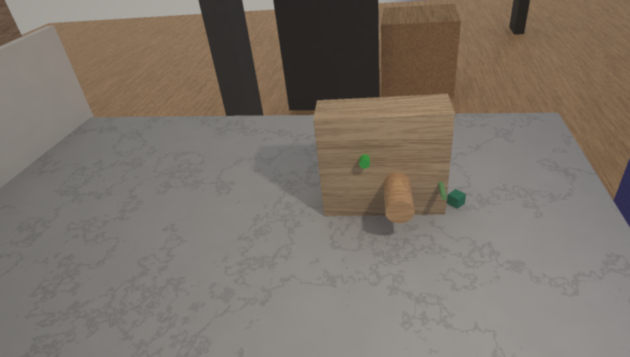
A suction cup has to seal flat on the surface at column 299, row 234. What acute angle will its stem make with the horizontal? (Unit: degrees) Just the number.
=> 90
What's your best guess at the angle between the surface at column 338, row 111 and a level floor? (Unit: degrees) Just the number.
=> 0
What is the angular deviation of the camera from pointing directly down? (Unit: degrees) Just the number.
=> 55
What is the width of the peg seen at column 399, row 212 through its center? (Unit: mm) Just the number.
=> 39
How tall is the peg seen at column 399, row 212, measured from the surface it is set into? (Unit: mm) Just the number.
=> 67
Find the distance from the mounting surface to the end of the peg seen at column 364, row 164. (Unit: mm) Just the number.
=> 14
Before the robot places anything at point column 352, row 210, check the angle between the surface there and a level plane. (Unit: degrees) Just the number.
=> 90
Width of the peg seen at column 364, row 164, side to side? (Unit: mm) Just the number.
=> 15
